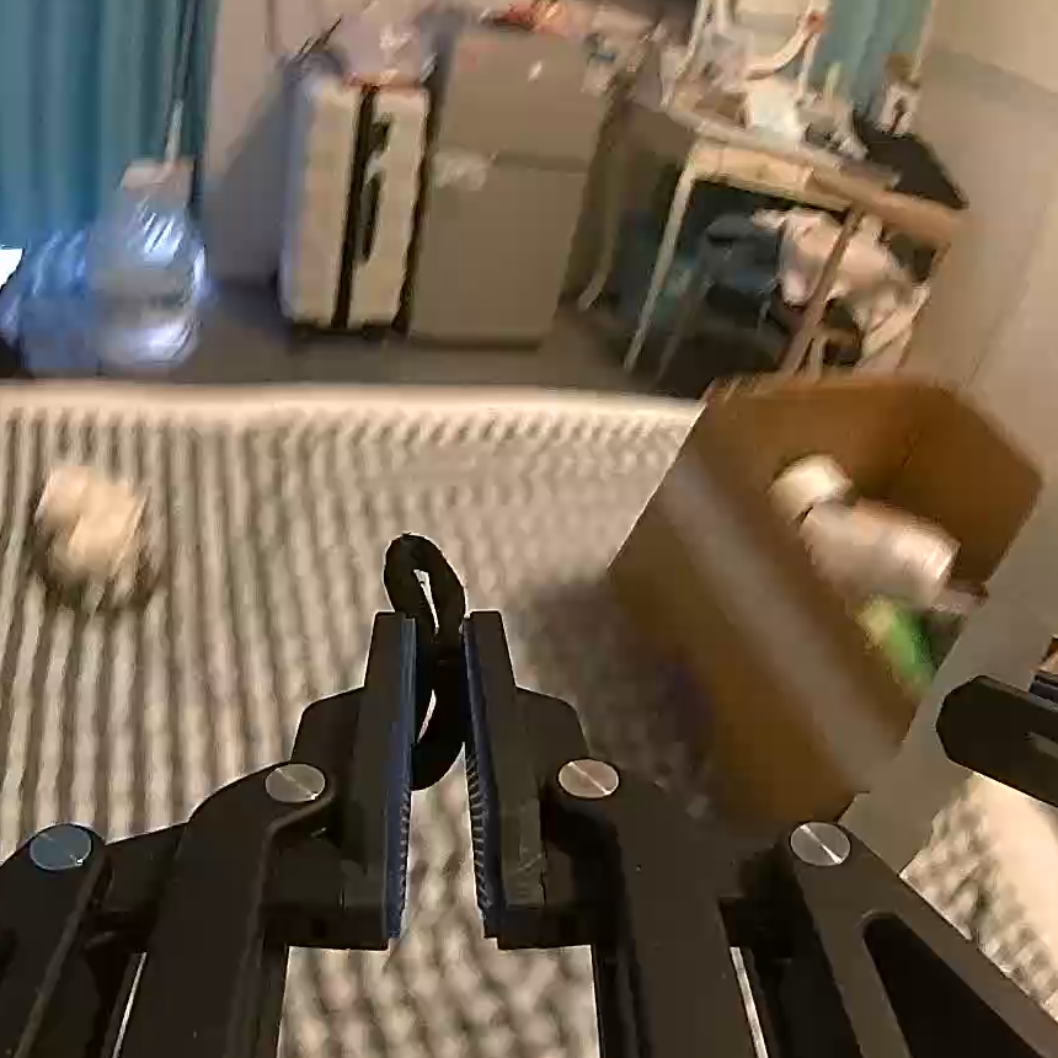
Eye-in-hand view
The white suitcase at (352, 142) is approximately 29.5 centimeters in width.
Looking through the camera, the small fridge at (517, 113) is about 162.7 centimeters away.
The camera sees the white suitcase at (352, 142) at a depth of 156.6 centimeters.
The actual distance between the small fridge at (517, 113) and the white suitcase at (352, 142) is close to 38.9 centimeters.
